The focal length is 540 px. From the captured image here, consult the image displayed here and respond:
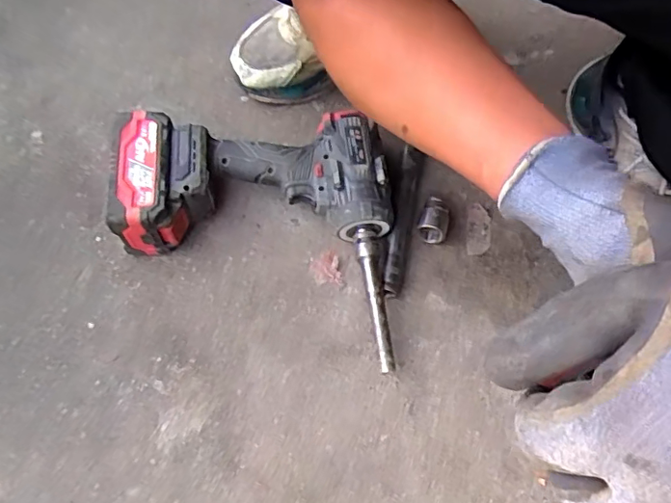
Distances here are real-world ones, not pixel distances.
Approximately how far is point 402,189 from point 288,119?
0.143m

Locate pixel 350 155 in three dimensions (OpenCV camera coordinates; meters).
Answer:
(0.013, -0.086, 0.487)

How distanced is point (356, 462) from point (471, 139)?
285 mm

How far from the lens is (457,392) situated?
472mm

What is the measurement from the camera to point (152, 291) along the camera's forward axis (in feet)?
1.625

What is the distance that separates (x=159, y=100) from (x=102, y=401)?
30.0 cm

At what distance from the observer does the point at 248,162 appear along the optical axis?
490 mm

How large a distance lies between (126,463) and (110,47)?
0.414 m

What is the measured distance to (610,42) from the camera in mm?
596

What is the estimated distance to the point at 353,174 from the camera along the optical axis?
48.2cm

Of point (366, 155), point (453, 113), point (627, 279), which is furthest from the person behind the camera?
point (366, 155)

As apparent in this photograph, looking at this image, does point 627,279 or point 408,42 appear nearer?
point 627,279

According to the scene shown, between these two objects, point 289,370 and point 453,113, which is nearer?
point 453,113

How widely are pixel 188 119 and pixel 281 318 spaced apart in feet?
0.749

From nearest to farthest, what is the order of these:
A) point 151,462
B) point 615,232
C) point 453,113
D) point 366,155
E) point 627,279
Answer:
1. point 627,279
2. point 615,232
3. point 453,113
4. point 151,462
5. point 366,155

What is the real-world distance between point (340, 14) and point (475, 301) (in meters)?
0.290

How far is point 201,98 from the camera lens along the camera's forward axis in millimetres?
560

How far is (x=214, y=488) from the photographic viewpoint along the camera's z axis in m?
0.433

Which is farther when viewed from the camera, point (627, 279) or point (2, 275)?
point (2, 275)

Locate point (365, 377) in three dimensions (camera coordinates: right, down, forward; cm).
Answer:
(2.7, 11.0, 47.5)

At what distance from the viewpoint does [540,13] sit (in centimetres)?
62.4

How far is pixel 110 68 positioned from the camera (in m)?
0.559

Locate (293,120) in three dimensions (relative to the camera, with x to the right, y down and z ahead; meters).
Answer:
(-0.044, -0.136, 0.564)
